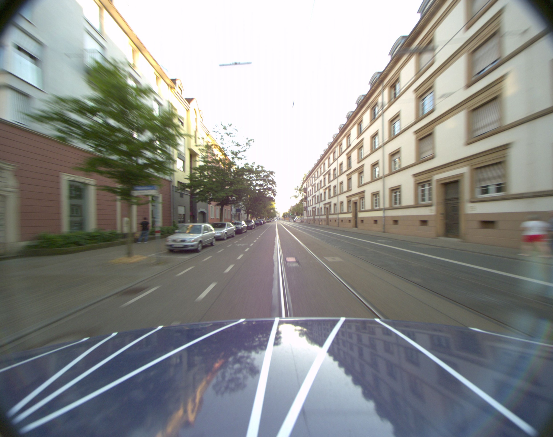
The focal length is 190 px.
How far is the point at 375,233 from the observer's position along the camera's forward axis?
63.9ft

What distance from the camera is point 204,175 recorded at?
2192 centimetres

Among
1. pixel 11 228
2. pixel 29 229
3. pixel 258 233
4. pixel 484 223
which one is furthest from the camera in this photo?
pixel 258 233

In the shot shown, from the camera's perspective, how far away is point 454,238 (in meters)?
11.9

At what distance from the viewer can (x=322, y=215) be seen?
4516 cm

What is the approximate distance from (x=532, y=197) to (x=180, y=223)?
25203mm

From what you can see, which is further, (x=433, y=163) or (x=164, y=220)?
(x=164, y=220)

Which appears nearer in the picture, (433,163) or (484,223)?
(484,223)

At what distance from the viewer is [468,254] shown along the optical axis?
868cm

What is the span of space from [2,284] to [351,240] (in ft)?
53.1

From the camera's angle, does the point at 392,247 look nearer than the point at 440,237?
Yes

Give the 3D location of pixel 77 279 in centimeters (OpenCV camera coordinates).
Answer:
(-590, 173, 573)

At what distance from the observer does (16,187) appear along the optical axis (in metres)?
7.91

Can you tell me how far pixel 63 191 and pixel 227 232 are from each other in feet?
29.8

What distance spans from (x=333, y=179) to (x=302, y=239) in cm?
2342

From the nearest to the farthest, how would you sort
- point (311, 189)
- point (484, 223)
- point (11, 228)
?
point (11, 228), point (484, 223), point (311, 189)

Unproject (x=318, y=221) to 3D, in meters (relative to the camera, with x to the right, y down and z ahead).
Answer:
(10.45, 0.12, 49.41)

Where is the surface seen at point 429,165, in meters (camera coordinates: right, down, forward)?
(10.55, -3.84, 13.46)

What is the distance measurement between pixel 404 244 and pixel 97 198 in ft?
62.0

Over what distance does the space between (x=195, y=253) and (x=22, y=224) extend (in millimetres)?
6797

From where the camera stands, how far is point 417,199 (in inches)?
578

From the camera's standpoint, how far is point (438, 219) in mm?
12785

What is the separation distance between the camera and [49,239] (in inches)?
338
